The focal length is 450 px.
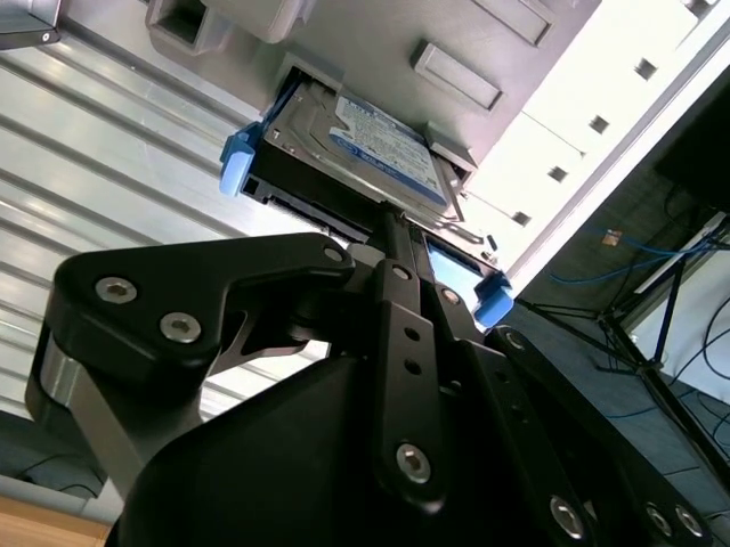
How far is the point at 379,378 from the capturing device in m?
0.078

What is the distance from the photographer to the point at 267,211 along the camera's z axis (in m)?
0.329

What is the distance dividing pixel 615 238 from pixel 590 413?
1.323m

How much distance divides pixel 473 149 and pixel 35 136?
0.293m

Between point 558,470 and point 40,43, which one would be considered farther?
point 40,43

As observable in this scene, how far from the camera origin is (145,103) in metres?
0.289

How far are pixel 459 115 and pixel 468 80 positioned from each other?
0.023m

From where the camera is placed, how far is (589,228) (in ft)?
4.050

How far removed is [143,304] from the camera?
7.4 centimetres

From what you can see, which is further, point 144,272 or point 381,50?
point 381,50

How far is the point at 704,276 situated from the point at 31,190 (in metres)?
1.408

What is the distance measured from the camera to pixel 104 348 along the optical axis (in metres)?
0.070

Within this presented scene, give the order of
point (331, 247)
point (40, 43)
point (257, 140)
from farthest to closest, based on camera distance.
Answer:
point (40, 43) > point (257, 140) > point (331, 247)

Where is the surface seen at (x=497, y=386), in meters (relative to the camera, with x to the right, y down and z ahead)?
(0.026, 0.023, 0.088)

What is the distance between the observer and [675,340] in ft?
4.151

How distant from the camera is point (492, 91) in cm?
27.1

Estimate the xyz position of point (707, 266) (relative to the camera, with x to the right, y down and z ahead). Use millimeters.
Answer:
(883, -12, 1146)

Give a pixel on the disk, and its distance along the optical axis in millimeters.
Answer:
(365, 141), 204 millimeters
